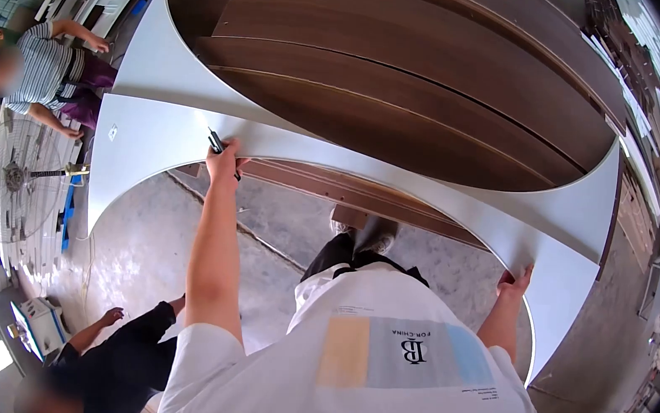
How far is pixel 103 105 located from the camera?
0.601m

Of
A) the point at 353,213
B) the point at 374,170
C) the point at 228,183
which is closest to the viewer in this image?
the point at 228,183

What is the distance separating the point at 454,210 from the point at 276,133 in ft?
1.529

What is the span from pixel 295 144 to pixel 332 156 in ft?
0.298

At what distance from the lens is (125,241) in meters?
1.596

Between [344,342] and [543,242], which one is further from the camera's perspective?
[543,242]

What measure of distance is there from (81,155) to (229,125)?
2206 millimetres

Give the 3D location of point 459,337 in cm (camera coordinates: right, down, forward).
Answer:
(16.0, 15.8, 25.6)

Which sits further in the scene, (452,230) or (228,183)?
(452,230)

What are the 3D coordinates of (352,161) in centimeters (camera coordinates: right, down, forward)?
(5.1, -10.3, 58.2)

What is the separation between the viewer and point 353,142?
0.569 meters

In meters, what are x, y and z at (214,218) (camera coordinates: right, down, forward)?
(-0.224, 0.022, 0.464)

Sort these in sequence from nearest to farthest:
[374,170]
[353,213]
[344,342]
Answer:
1. [344,342]
2. [374,170]
3. [353,213]

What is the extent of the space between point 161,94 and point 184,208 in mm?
1106

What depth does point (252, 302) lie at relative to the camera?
1539 millimetres

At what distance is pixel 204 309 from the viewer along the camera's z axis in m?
0.324

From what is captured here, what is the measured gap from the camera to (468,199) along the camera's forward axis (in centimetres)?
56.4

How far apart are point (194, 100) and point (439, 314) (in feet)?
2.330

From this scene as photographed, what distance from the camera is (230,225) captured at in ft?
1.596

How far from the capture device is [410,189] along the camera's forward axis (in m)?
0.582

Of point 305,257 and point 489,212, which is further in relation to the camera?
point 305,257

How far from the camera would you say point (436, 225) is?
25.38 inches

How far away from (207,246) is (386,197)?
436 millimetres
